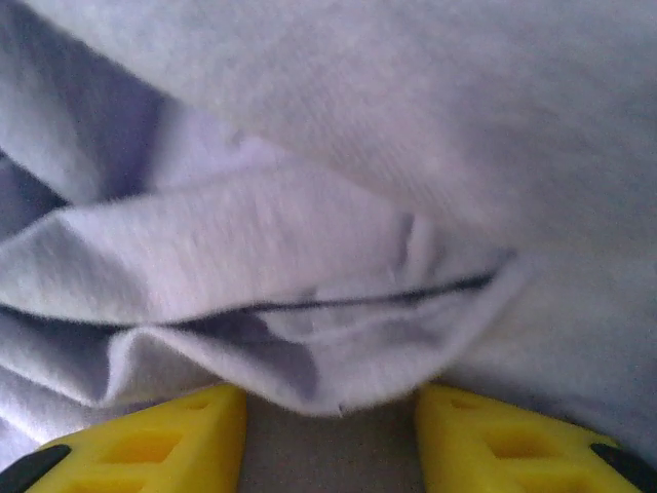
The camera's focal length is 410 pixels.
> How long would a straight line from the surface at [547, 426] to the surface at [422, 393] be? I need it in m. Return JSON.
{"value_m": 0.025}
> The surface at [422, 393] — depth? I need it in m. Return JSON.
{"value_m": 0.087}
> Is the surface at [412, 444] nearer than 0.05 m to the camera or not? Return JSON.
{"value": false}
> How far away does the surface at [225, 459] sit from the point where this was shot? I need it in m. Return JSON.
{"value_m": 0.078}
